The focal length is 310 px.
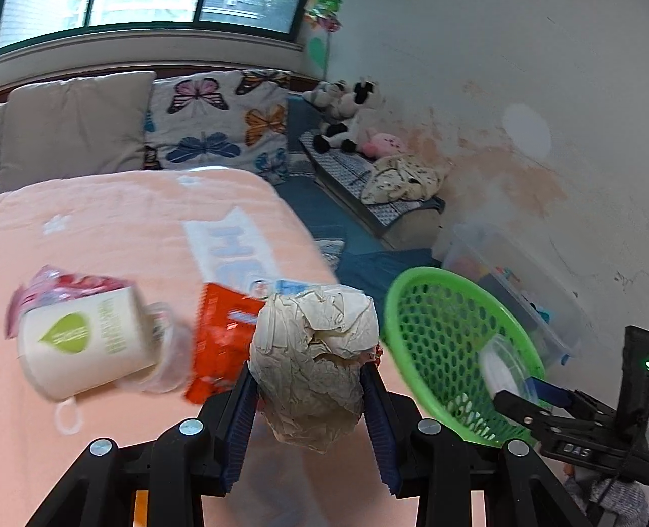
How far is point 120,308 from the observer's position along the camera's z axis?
0.485ft

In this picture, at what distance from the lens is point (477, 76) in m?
0.852

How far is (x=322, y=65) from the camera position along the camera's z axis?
1.411m

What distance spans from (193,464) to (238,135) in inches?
45.12

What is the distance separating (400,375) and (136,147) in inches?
41.34

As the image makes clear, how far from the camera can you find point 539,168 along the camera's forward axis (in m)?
0.756

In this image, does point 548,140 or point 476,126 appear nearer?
point 548,140

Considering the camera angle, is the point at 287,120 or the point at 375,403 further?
the point at 287,120

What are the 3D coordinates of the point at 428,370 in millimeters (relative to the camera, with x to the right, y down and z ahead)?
(186, 184, 501)

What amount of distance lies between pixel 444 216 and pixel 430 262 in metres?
0.187

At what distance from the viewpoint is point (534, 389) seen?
0.250 m

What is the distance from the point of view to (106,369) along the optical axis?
0.445ft

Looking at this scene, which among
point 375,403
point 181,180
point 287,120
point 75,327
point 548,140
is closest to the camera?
point 375,403

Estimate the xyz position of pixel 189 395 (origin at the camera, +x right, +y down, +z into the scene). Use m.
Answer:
(-0.090, 0.087, 0.179)

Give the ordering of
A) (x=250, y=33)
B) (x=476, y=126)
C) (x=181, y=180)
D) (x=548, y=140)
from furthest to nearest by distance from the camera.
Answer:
(x=250, y=33) > (x=476, y=126) > (x=548, y=140) > (x=181, y=180)

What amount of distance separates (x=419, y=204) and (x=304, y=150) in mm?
607

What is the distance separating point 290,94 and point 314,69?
1.640ft

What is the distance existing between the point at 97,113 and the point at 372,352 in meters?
1.111

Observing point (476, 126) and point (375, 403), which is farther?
point (476, 126)

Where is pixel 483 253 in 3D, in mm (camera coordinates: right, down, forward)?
(503, -39, 888)

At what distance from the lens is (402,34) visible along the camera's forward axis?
1.057 m

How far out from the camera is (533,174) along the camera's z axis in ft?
2.553

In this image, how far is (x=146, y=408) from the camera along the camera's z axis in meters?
0.176
